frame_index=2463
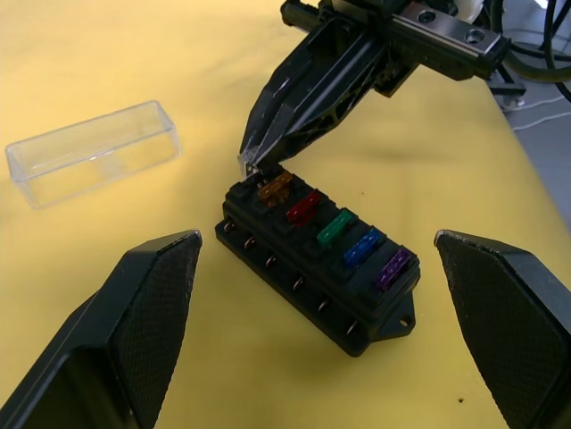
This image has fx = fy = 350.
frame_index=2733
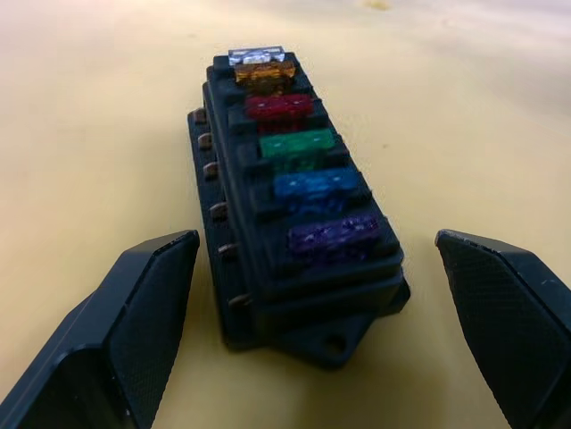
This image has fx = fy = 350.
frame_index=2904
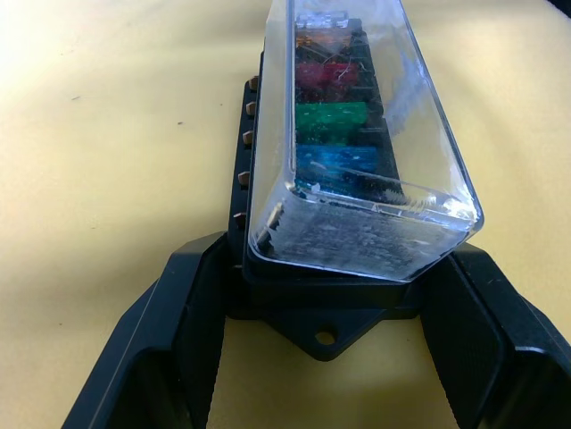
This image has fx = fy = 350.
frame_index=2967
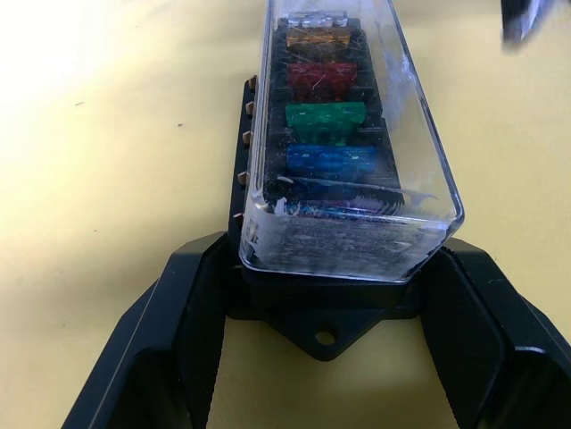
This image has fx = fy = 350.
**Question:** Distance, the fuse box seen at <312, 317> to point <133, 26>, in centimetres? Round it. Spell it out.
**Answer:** twenty centimetres

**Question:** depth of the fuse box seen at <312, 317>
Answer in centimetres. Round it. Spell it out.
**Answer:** eight centimetres

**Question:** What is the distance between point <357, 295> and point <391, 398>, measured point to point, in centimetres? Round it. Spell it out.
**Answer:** three centimetres

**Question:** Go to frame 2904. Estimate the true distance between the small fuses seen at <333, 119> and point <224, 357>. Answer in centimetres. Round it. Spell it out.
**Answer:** six centimetres

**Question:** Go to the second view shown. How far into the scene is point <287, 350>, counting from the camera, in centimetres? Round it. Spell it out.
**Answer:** nine centimetres

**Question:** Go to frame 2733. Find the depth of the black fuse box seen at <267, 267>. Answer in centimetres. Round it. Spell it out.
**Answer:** eight centimetres

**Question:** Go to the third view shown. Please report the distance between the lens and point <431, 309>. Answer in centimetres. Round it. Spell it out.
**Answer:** eight centimetres

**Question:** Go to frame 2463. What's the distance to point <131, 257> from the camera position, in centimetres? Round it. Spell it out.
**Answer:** eight centimetres

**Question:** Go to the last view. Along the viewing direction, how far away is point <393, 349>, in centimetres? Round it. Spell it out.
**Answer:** nine centimetres

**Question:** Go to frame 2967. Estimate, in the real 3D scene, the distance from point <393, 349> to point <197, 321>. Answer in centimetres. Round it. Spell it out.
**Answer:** five centimetres

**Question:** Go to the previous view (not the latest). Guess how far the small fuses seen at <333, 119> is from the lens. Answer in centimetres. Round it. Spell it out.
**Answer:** eight centimetres

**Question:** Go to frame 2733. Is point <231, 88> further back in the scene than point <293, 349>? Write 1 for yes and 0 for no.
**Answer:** 1

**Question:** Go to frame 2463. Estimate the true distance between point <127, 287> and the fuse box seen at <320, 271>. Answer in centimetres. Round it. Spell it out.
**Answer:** ten centimetres

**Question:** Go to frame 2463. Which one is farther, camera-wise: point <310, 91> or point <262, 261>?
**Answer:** point <262, 261>

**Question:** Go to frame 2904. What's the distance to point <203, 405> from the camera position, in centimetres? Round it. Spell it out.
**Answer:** seven centimetres

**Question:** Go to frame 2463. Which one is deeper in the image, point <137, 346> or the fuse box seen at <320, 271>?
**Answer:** the fuse box seen at <320, 271>

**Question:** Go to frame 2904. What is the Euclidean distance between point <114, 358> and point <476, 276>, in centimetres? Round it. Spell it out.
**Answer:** seven centimetres

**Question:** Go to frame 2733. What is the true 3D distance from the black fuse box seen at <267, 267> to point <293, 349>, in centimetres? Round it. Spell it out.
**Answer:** two centimetres

